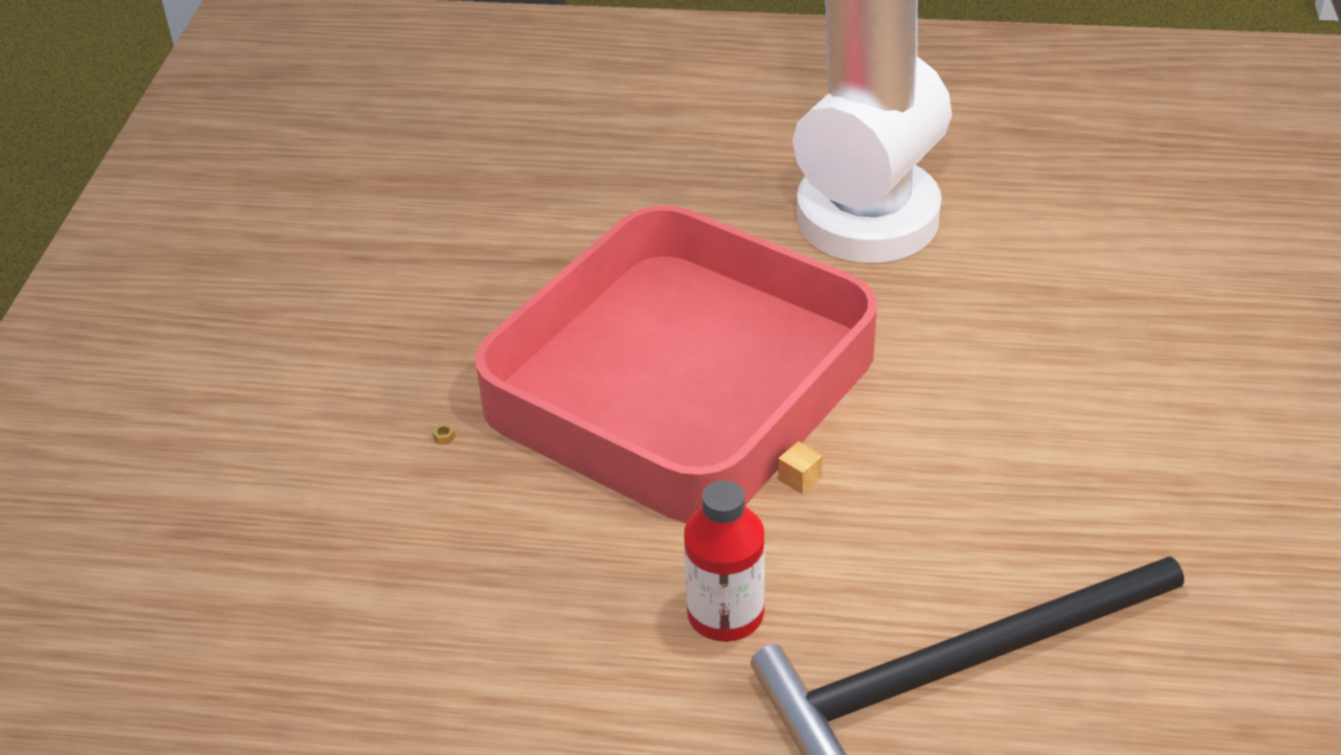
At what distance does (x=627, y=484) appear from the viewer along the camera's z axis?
1.393 metres

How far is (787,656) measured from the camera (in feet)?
4.120

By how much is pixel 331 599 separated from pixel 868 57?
0.643m

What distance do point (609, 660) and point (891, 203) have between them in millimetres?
550

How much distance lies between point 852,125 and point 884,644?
0.484 meters

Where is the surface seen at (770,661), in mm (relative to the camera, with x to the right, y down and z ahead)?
(72, 204, 1244)

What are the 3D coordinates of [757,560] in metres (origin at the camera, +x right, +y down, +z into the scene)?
(0.062, 0.131, 1.247)

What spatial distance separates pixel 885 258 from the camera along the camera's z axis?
5.272 feet

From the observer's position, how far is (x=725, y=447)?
1438 millimetres

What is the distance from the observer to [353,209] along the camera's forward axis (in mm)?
1703

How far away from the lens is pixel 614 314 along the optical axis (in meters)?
1.568

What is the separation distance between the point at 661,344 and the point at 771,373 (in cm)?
10.4

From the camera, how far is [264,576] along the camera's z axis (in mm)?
1355

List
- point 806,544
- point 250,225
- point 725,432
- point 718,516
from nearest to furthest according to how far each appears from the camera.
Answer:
point 718,516, point 806,544, point 725,432, point 250,225

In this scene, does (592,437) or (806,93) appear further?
(806,93)

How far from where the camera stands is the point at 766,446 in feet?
4.539

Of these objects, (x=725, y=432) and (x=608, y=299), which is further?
(x=608, y=299)
